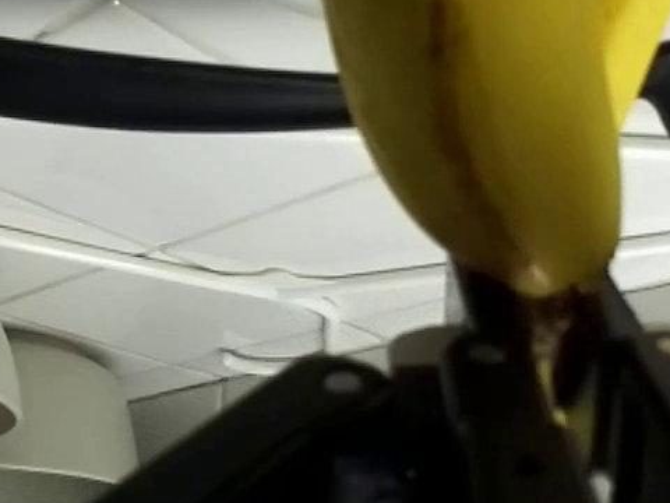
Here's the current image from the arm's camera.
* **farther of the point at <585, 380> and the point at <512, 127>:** point at <585, 380>
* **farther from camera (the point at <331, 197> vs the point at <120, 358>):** point at <120, 358>
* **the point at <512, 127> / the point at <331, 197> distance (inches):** 8.2
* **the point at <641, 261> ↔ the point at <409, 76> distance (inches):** 11.0
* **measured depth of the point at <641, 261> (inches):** 14.9
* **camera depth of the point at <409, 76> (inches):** 4.7
